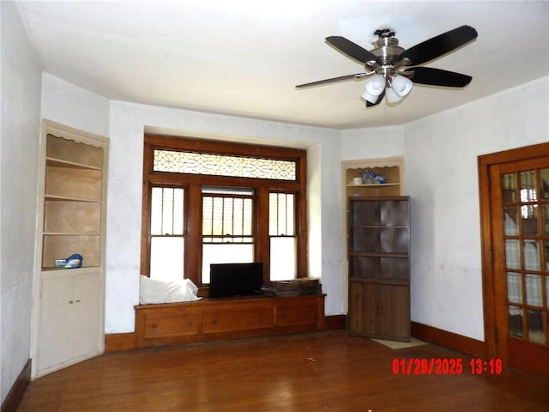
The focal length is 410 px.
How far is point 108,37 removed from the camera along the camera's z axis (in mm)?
3205

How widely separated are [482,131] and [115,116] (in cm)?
416

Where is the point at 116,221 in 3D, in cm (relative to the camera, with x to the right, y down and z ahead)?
(-181, 18, 468)

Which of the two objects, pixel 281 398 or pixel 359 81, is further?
pixel 359 81

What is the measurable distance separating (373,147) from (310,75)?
7.27 ft

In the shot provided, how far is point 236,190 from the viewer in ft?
18.9

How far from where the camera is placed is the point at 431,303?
16.9 feet

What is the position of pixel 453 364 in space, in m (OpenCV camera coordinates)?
(1.87, 1.65, 4.28)

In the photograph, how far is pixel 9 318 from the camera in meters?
2.88

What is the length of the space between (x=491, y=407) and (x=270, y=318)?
8.89ft

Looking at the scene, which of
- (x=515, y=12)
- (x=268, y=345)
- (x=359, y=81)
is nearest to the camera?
(x=515, y=12)

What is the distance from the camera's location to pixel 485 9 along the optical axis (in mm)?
2773

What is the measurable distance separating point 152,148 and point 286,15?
2.99m

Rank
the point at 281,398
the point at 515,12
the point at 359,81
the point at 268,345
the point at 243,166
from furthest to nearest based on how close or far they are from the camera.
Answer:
the point at 243,166, the point at 268,345, the point at 359,81, the point at 281,398, the point at 515,12

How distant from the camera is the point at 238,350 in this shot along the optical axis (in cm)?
468

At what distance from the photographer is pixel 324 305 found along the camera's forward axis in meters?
5.67

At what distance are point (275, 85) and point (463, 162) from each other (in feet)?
7.77

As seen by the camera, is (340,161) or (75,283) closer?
(75,283)

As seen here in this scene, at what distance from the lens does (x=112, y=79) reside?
161 inches

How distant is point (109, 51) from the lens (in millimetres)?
3449

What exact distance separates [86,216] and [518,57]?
4570mm

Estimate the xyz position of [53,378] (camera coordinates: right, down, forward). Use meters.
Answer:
(-2.01, 1.57, 3.72)

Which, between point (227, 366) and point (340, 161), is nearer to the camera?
point (227, 366)
